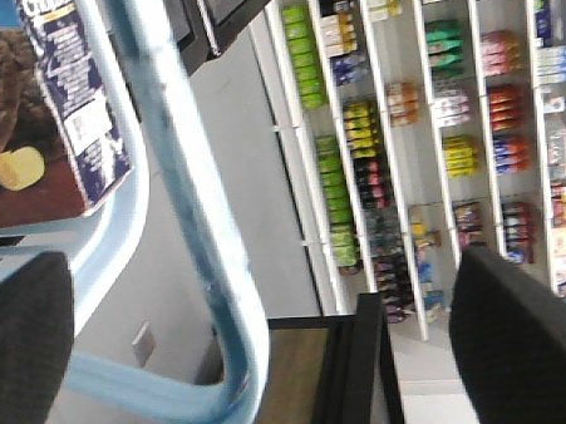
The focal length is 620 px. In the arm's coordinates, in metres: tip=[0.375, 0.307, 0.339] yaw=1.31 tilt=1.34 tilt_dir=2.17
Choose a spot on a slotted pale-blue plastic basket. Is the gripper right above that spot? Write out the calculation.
Slotted pale-blue plastic basket: at (183, 177)
Where the gripper would land: left of the image
Error right in the image: about 0.007 m
Error up in the image: about 0.029 m
Image right, in the arm's axes = (cos(yaw), sin(yaw)) = (cos(1.31), sin(1.31)) = (0.258, 0.966)
Image up, in the arm's axes = (-sin(yaw), cos(yaw)) = (-0.966, 0.258)
Move = error right * image right + error up * image up = 0.007 * (0.258, 0.966) + 0.029 * (-0.966, 0.258) = (-0.026, 0.014) m
Target = tip + move = (0.375, 0.307) + (-0.026, 0.014) = (0.349, 0.321) m
Distance to move = sqrt((-0.026)^2 + 0.014^2) = 0.030 m
Lined up (within 0.02 m)? 0.030 >= 0.02, so no
